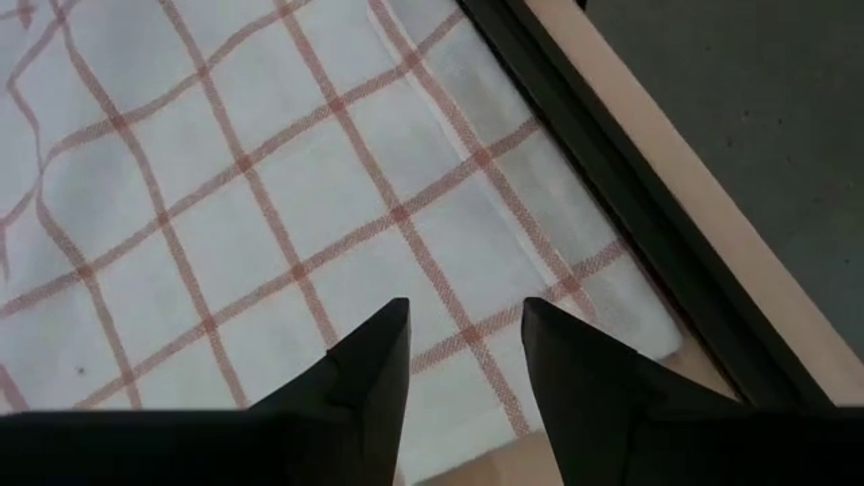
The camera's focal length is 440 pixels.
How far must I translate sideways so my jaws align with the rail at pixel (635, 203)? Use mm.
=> 76 mm right.
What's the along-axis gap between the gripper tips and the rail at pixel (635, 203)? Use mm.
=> About 80 mm.
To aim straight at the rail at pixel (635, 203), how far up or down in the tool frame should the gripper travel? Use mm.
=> 8 mm up.
